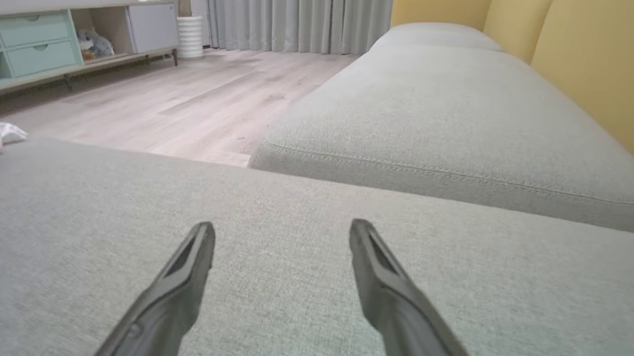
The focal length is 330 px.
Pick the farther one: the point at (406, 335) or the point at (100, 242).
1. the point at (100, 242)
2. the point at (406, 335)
1.
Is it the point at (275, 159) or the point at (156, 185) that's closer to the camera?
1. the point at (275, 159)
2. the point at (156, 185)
2.
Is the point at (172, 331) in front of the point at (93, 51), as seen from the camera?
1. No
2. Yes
2.
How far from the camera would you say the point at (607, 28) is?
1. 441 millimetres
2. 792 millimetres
2.
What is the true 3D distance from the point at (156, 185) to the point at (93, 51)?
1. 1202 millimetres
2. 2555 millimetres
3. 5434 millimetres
2.
